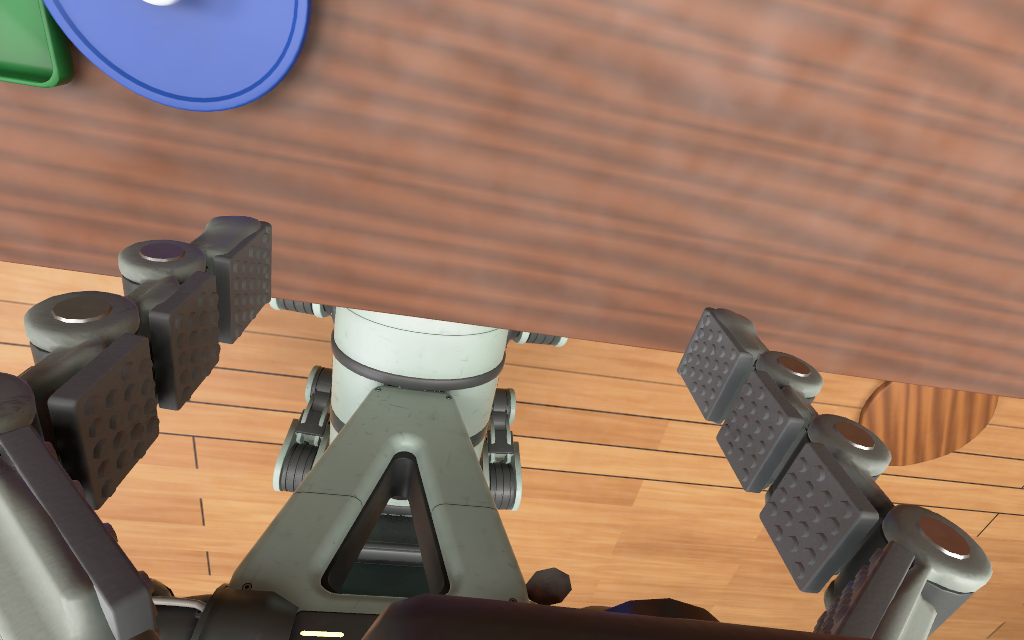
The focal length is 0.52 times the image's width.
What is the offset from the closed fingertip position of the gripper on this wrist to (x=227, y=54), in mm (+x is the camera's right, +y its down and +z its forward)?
(-143, -133, 134)

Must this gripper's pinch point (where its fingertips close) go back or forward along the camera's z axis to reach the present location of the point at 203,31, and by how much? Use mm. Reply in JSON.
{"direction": "forward", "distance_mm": 128}

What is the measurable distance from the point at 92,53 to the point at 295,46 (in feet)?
0.33

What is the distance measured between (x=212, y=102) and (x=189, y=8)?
4.4 centimetres

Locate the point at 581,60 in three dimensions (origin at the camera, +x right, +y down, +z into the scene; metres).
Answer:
(0.040, -0.149, 0.311)

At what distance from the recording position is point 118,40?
27.6cm

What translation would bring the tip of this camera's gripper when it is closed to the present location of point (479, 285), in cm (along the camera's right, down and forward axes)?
(-1.7, -1.9, 23.0)

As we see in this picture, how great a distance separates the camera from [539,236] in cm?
36.4

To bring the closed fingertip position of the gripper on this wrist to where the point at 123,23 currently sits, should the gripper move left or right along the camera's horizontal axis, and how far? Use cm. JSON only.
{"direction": "left", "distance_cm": 18.9}

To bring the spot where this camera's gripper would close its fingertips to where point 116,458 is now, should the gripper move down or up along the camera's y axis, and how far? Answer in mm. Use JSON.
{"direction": "down", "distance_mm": 27}

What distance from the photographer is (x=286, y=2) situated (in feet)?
0.90

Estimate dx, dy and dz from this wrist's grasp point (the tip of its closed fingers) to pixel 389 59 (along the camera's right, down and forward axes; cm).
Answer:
(-6.3, -14.1, 15.5)

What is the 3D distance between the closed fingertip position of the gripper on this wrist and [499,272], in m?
0.23

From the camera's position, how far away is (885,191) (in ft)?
1.20

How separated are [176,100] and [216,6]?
0.176 feet

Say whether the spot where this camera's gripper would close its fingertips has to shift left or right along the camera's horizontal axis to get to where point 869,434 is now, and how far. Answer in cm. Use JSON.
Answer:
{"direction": "right", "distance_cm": 7.8}

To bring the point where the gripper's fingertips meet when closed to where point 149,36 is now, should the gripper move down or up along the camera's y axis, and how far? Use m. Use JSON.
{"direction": "up", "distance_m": 0.139}

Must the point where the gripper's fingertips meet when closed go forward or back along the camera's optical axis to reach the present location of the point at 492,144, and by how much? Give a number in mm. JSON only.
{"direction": "forward", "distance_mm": 182}

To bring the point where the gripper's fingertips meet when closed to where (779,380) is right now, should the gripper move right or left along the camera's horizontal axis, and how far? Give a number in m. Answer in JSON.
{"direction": "right", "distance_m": 0.067}

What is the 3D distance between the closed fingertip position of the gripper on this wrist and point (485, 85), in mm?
211
